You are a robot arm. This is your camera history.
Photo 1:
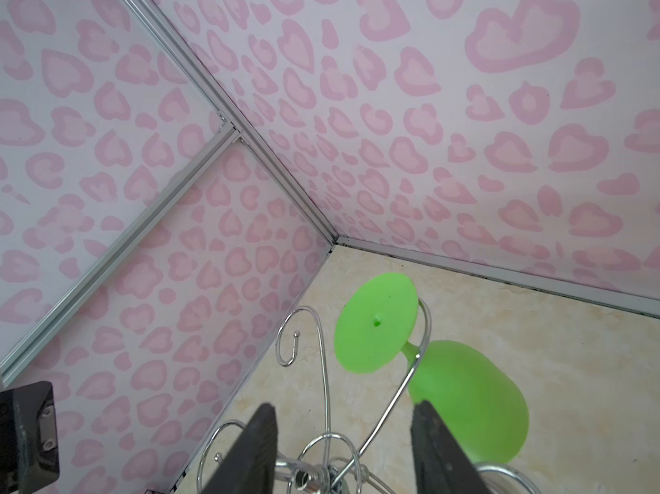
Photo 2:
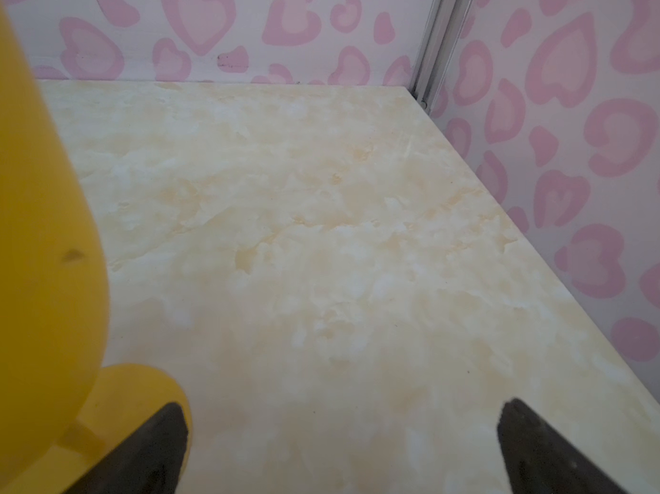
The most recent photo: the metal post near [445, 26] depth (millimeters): 398
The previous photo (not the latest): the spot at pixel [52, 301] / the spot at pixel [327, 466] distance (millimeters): 657
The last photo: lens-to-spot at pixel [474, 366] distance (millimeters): 199
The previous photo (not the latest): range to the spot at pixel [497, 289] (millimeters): 553
